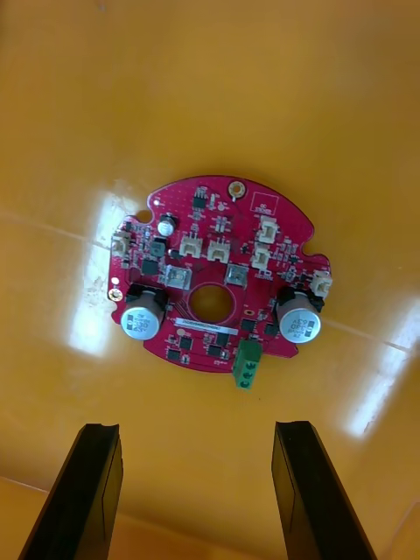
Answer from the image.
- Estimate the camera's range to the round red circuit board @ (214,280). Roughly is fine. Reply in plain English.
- Relative to the camera, the round red circuit board @ (214,280) sits at a depth of 6 in.
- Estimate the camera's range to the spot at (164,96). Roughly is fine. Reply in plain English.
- Relative to the camera, the spot at (164,96) sits at a depth of 5 in.
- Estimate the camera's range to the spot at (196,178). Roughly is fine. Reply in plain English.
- Relative to the camera, the spot at (196,178) sits at a depth of 5 in.
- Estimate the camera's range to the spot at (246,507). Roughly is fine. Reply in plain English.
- Relative to the camera, the spot at (246,507) sits at a depth of 7 in.
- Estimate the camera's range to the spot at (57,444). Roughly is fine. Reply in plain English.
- Relative to the camera, the spot at (57,444) sits at a depth of 7 in.
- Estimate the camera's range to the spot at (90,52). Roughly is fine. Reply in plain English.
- Relative to the camera, the spot at (90,52) sits at a depth of 5 in.
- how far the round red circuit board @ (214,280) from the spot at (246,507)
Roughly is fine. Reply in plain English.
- The distance separating the round red circuit board @ (214,280) and the spot at (246,507) is roughly 5 in.
